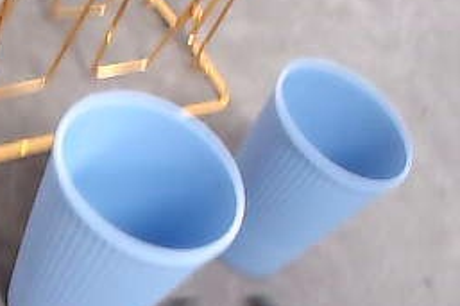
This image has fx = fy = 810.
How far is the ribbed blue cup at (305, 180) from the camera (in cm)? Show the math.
Real size ≈ 6.9 cm
Opposite edges: (259, 117), (337, 224)
Size in the image = √((337 - 259)² + (224 - 117)²) = 132 px
Depth = focal length · real size / size in the image = 810 · 6.9 / 132 = 42.3 cm
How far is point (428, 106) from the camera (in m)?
0.689
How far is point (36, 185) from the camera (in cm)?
43.8
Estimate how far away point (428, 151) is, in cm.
64.7
